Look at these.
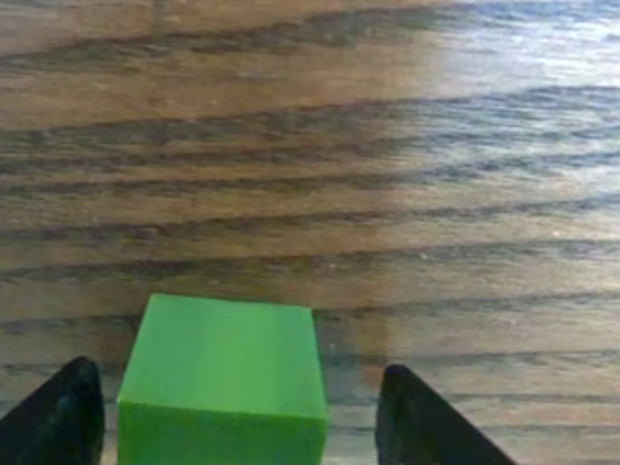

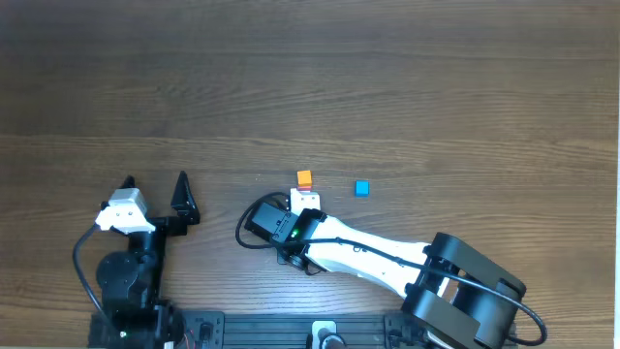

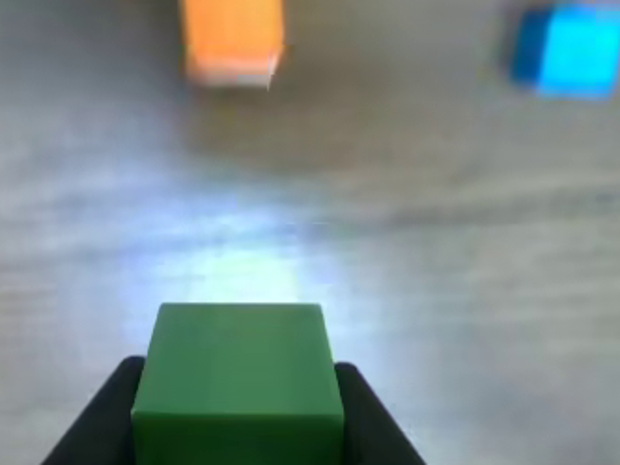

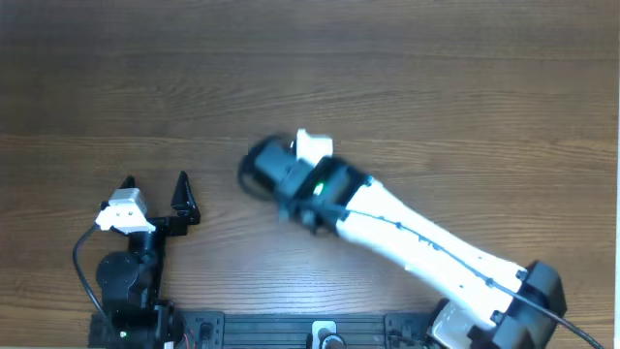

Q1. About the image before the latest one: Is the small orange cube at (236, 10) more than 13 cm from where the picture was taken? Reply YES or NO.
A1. YES

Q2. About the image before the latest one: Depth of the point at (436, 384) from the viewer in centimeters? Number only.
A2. 28.3

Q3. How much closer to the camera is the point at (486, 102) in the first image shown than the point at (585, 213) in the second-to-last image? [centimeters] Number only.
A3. 17.7

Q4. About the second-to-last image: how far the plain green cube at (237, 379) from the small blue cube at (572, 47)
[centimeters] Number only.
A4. 19.4

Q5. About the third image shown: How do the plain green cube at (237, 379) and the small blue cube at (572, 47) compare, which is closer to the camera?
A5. plain green cube

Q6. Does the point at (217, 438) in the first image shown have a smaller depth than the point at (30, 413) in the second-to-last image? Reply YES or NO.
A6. YES

